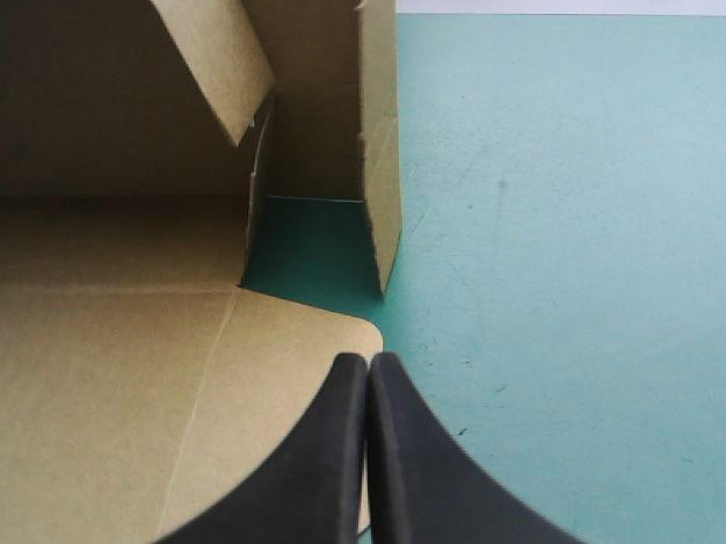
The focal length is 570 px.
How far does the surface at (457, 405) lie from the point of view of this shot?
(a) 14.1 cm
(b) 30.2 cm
b
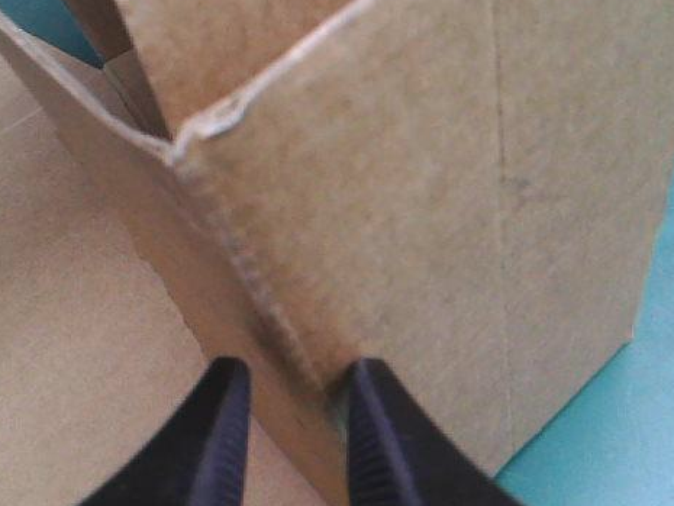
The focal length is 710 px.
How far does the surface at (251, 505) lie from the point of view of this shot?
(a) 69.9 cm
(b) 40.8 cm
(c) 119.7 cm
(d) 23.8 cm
d
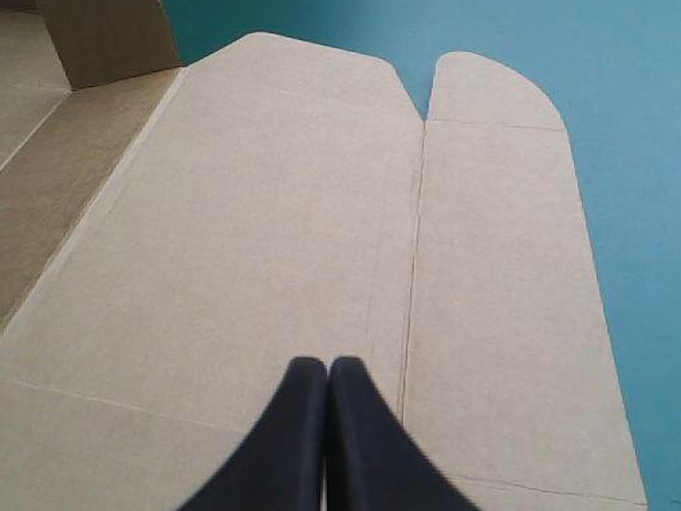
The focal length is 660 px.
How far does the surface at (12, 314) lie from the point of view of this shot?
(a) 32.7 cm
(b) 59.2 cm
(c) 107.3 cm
a
